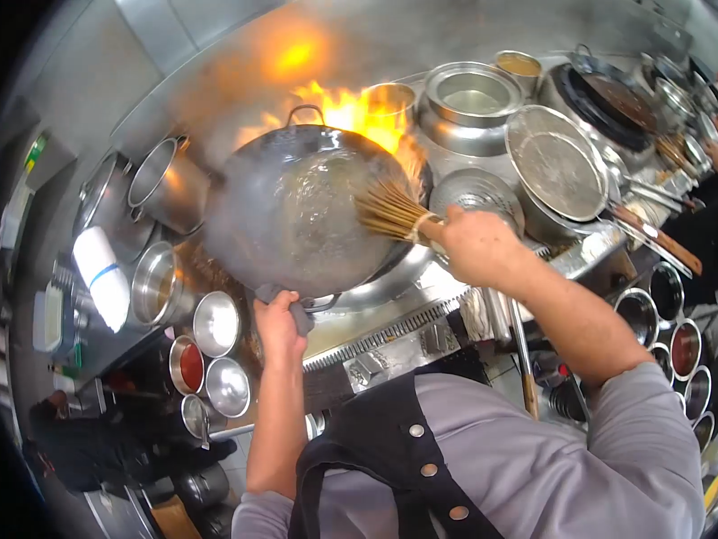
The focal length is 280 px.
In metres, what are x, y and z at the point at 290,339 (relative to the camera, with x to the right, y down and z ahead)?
(-0.097, 0.096, 0.369)

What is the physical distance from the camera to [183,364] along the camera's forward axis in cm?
66.1

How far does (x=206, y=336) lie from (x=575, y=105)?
51.64 inches

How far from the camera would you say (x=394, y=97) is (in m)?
0.712

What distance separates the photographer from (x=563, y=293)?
0.780 ft

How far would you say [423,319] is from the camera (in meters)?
0.633

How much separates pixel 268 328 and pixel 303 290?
0.390ft

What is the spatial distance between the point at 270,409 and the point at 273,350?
0.082 meters

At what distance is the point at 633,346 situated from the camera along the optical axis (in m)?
0.178

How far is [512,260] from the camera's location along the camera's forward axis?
10.30 inches

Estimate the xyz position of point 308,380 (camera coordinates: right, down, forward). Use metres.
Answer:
(-0.126, 0.263, 0.618)

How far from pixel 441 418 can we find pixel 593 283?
204.6 cm

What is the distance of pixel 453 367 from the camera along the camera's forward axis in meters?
1.227

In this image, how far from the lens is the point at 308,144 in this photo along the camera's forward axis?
2.055ft

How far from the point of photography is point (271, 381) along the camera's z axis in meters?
0.343

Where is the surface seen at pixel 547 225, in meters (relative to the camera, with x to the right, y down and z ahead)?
(0.475, -0.113, 0.582)

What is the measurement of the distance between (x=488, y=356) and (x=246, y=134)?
1315 mm

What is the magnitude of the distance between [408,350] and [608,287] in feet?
5.250
